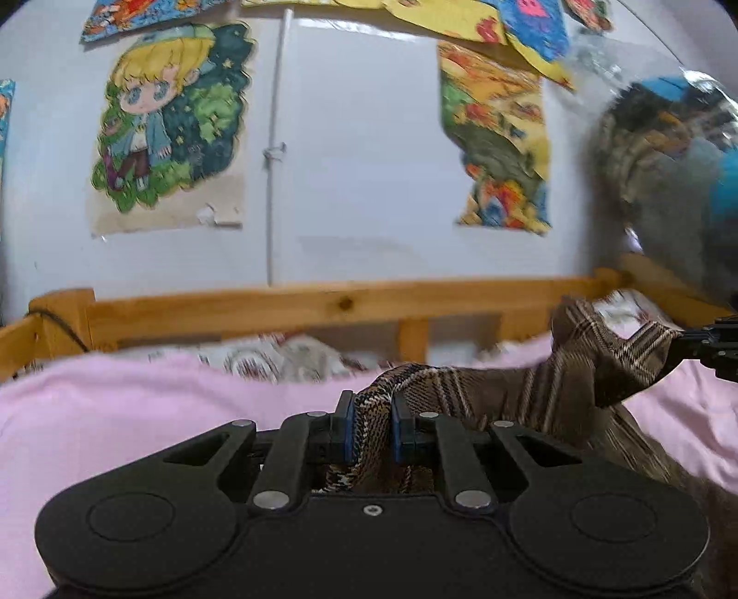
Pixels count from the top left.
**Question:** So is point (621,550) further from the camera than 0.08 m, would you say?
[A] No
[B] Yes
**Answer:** [A] No

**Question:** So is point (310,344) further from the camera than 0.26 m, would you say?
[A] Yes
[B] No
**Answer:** [A] Yes

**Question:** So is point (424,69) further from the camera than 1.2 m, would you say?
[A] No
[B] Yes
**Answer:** [A] No

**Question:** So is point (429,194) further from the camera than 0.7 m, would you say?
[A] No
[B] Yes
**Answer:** [A] No

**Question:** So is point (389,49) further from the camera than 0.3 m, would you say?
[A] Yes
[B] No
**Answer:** [A] Yes

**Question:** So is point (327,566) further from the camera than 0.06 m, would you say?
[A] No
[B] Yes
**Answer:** [A] No

